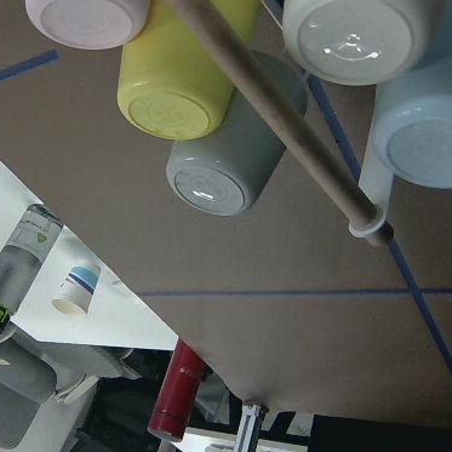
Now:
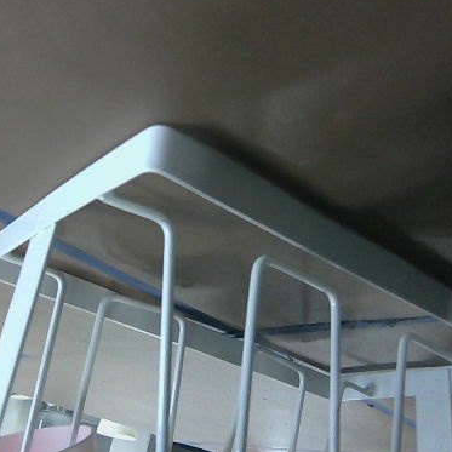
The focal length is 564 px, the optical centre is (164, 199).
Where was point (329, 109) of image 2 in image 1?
out of view
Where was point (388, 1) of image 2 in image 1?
out of view
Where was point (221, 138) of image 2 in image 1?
out of view
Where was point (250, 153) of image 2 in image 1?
out of view
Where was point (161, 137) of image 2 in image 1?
out of view
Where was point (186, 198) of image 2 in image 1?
out of view
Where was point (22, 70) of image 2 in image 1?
out of view
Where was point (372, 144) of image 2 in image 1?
out of view
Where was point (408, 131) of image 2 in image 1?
out of view
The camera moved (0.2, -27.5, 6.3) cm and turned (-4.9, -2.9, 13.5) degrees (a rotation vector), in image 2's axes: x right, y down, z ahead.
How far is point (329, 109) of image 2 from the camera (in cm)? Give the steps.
In image 1: out of view, so can't triangulate
Depth ≈ 13.4 cm
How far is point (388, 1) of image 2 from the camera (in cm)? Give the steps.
In image 1: out of view, so can't triangulate
Depth ≈ 10.5 cm
